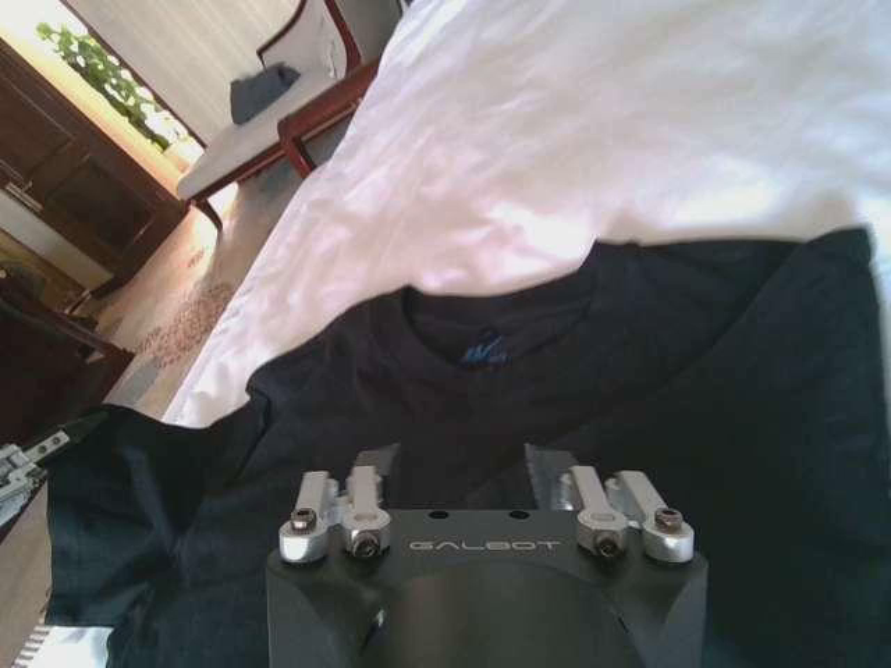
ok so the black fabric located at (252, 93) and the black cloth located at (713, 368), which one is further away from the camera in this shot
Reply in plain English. The black fabric is deeper.
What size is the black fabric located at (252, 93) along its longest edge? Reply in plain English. It's about 0.4m long.
